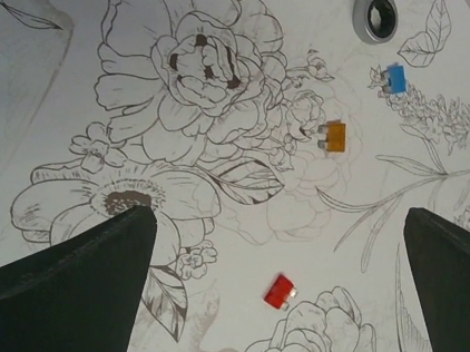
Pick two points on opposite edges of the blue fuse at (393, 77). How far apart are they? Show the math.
True size ≈ 2.0 cm
Edge pixels: (393, 65), (395, 93)
Size in pixels = √((395 − 393)² + (93 − 65)²) = 28 px
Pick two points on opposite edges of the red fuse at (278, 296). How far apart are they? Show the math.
True size ≈ 1.8 cm
Edge pixels: (273, 306), (289, 281)
Size in pixels = √((289 − 273)² + (306 − 281)²) = 30 px
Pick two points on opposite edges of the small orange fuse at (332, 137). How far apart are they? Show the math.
True size ≈ 2.0 cm
Edge pixels: (332, 121), (332, 152)
Size in pixels = 152 − 121 = 31 px
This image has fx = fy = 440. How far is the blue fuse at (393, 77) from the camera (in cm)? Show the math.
Depth = focal length × true size ÷ size in pixels = 440 × 2.0 ÷ 28 = 31.4 cm
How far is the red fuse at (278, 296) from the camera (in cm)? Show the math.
Depth = focal length × true size ÷ size in pixels = 440 × 1.8 ÷ 30 = 26.4 cm
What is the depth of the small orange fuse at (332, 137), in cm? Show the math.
Depth = focal length × true size ÷ size in pixels = 440 × 2.0 ÷ 31 = 28.4 cm
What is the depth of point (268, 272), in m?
0.27
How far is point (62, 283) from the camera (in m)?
0.09
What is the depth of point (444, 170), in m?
0.35
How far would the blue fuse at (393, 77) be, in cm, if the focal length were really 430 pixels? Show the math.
Depth = focal length × true size ÷ size in pixels = 430 × 2.0 ÷ 28 = 30.7 cm
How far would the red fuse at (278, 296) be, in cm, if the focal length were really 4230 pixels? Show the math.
Depth = focal length × true size ÷ size in pixels = 4230 × 1.8 ÷ 30 = 253.8 cm
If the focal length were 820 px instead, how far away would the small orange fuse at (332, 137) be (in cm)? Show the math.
Depth = focal length × true size ÷ size in pixels = 820 × 2.0 ÷ 31 = 52.9 cm
